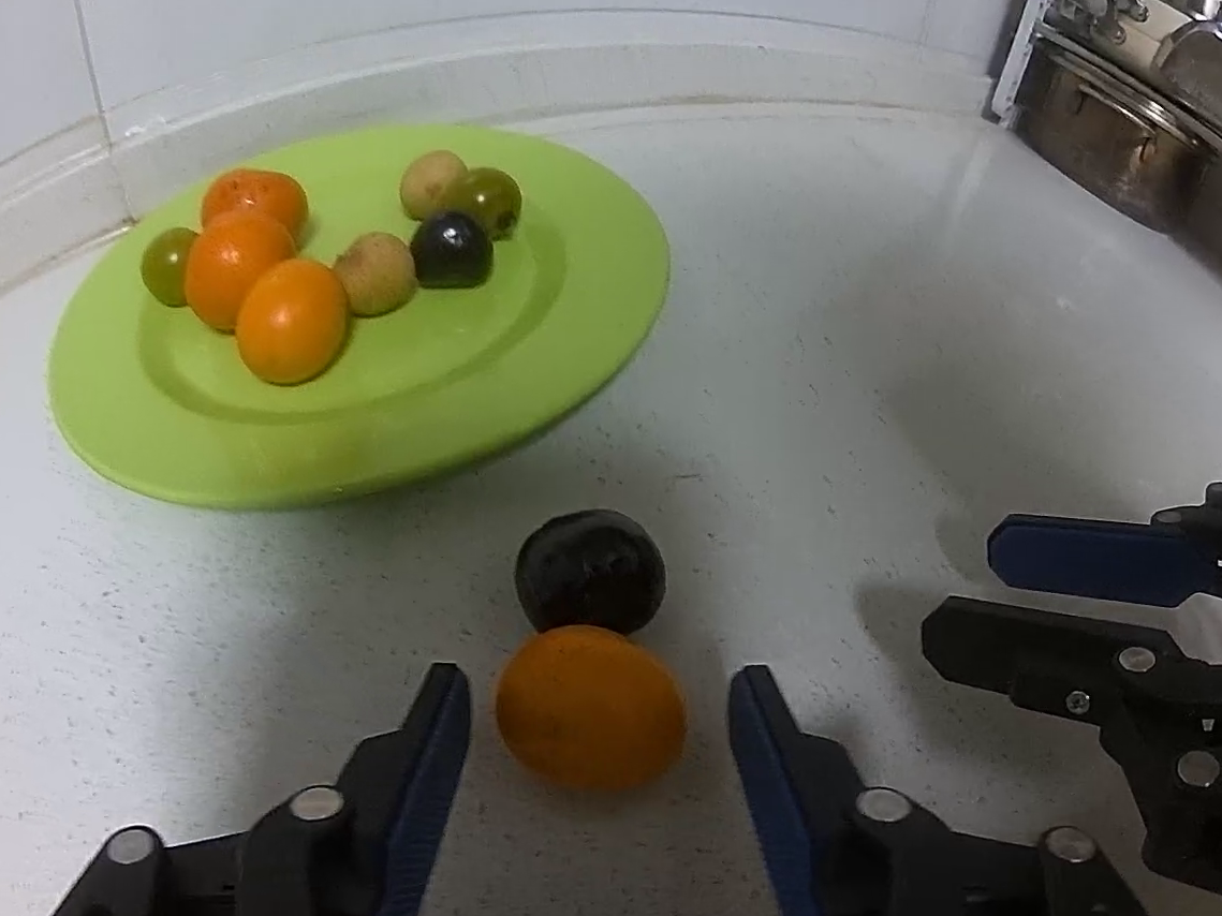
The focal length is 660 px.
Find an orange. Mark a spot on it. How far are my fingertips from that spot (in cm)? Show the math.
Where the fingertips would meet: pixel (597, 683), depth ~ 13.1 cm
Orange: pixel (591, 711), depth ~ 10.8 cm
Forward = object depth - fingertip depth = 10.8 - 13.1 = -2.3 cm
Right of the fingertips ~ -0.1 cm
Down from the fingertips ~ -0.1 cm
Straight-line distance = sqrt(forward**2 + right**2 + down**2) = sqrt((-2.3)**2 + (-0.1)**2 + (-0.1)**2) = 2.3 cm
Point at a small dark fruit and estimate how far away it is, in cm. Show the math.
Location: (591, 565)
Opposite edges: (515, 572), (664, 572)
Span in pixels = 664 - 515 = 149 px
Real span ~ 3.0 cm
Distance = focal length * real span / span in pixels = 660 * 3.0 / 149 = 13.3 cm
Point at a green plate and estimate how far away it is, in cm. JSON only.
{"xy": [442, 382], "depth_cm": 17.8}
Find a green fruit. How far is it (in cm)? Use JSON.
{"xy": [167, 251], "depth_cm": 18.2}
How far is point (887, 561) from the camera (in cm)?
16.4
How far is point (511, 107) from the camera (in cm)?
31.1
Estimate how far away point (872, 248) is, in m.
0.267
